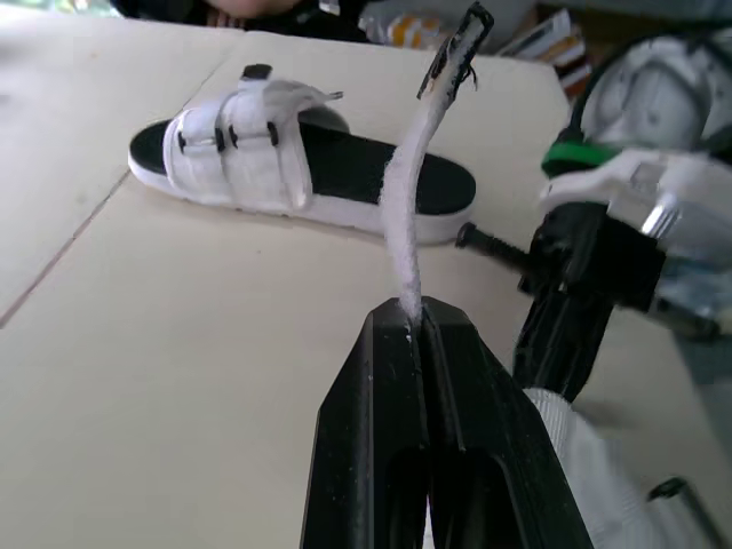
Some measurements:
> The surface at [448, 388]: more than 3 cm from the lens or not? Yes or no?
yes
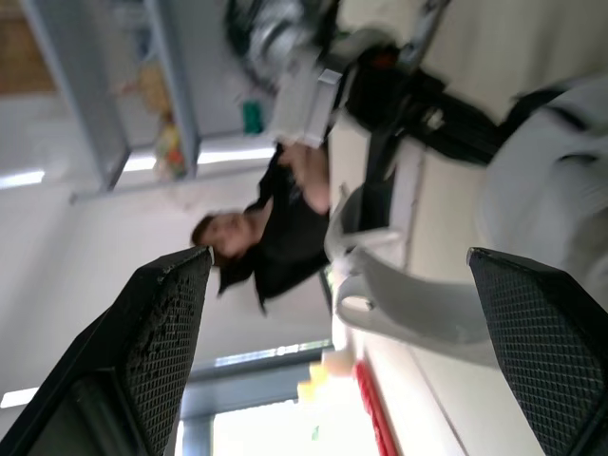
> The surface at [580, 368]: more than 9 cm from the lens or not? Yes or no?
no
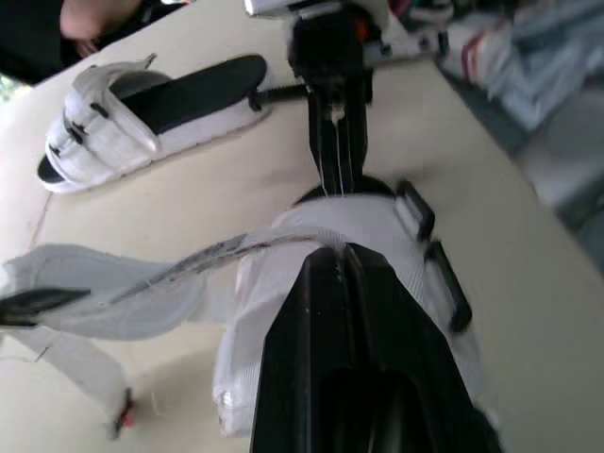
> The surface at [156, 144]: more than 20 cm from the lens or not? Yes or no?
yes
